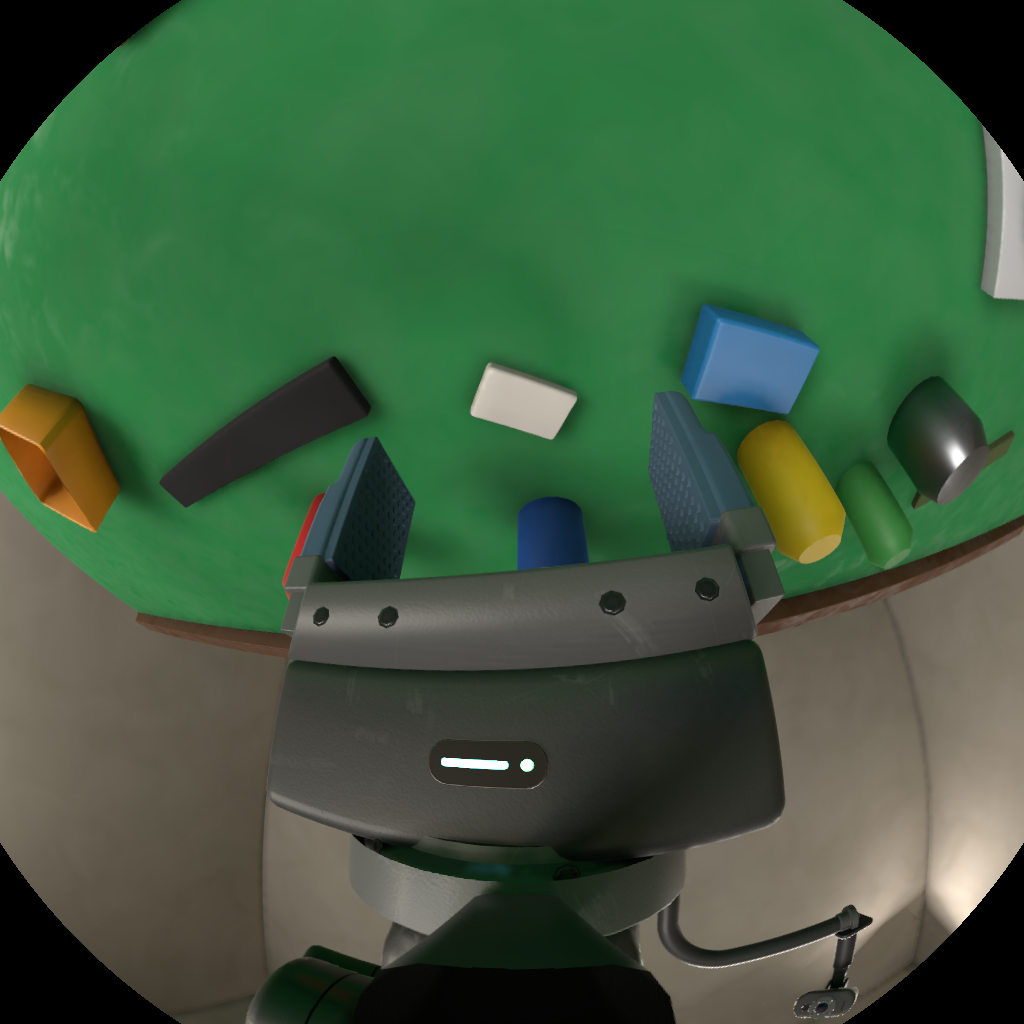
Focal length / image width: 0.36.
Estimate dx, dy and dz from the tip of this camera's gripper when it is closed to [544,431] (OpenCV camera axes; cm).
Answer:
(1.2, -1.4, 3.1)

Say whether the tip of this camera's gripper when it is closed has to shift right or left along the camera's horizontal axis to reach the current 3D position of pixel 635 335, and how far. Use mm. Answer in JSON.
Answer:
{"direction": "right", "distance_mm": 46}

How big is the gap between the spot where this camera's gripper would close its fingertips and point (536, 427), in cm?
3.4

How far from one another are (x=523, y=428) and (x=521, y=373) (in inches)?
1.03

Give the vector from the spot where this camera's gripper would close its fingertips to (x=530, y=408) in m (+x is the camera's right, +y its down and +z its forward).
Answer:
(0.005, -0.022, 0.021)

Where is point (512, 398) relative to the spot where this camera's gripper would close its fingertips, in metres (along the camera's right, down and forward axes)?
(-0.002, -0.025, 0.017)

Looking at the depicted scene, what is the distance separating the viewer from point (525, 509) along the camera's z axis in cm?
20.9

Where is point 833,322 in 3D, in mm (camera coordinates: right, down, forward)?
(146, -86, 106)

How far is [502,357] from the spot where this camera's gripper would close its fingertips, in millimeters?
42

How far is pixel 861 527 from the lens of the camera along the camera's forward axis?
163 mm

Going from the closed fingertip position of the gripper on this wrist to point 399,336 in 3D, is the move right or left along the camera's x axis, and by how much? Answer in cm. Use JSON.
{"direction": "left", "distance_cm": 4.7}

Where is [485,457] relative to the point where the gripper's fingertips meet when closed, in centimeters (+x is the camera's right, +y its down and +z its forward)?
(-1.6, -0.6, 5.3)

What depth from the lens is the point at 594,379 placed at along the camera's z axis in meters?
0.15

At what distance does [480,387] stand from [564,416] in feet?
0.12

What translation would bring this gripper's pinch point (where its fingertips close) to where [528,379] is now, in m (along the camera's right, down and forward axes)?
(0.004, -0.032, 0.011)

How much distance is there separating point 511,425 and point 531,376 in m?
0.02

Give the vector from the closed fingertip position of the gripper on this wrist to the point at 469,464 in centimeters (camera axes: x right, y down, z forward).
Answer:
(-2.4, -0.3, 5.7)

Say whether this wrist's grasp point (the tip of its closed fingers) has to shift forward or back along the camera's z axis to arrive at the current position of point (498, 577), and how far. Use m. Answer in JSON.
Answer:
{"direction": "back", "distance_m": 0.060}

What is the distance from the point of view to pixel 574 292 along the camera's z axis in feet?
0.38

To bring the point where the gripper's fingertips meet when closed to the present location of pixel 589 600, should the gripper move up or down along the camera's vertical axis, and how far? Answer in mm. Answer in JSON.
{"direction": "down", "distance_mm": 37}
